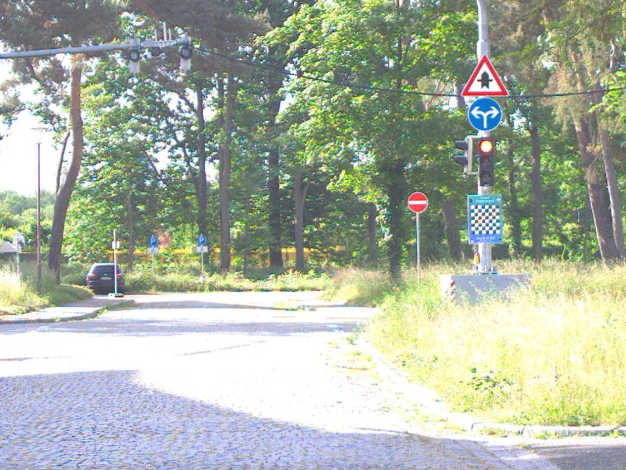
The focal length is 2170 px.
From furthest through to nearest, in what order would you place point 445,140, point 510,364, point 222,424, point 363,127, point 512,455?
point 363,127 > point 445,140 > point 510,364 > point 222,424 > point 512,455

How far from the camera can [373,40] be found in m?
68.5

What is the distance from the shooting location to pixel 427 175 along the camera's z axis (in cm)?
6391

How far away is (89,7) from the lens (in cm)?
5925

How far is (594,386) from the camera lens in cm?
1984

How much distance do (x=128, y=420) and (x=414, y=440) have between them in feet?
10.1

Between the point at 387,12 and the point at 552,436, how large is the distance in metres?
46.9

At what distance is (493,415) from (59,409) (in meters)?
4.29

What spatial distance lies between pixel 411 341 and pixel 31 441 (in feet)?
49.6

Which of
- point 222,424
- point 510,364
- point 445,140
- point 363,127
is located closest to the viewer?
point 222,424

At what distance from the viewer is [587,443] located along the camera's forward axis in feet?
60.4

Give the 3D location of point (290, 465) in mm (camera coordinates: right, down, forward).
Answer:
(-161, 1616, 15358)

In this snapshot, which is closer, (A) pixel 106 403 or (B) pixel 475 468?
(B) pixel 475 468

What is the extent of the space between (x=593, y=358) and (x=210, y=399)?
4391 mm

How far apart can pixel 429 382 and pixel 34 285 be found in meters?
37.2

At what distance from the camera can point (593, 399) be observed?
19507mm

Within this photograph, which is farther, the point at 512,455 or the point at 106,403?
the point at 106,403

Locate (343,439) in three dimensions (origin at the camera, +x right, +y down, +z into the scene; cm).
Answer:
(25, 165, 1759)

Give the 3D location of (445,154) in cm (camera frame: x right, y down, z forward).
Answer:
(432, -261, 7113)

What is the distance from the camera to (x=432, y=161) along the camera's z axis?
72.1 m

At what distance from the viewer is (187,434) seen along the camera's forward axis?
18.0 m

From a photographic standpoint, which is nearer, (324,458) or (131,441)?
(324,458)

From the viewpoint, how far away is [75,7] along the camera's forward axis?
59.1m
